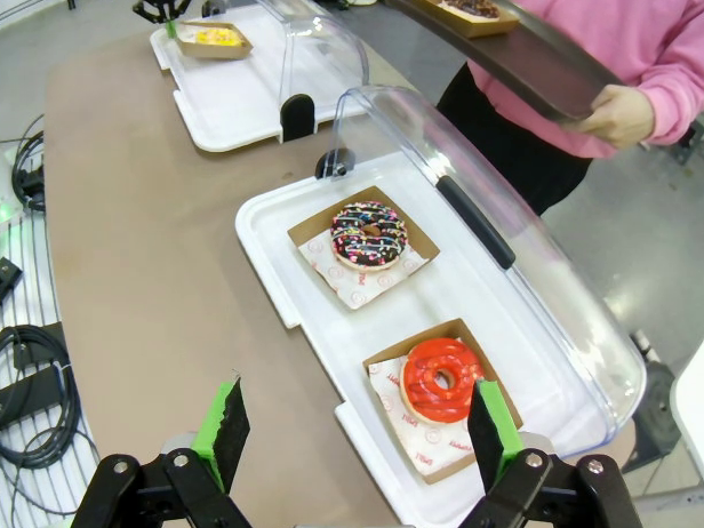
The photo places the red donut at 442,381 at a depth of 16 inches.
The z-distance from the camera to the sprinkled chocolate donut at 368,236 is 19 inches.
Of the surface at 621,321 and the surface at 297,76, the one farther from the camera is the surface at 621,321.
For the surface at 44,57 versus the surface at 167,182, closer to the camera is the surface at 167,182.
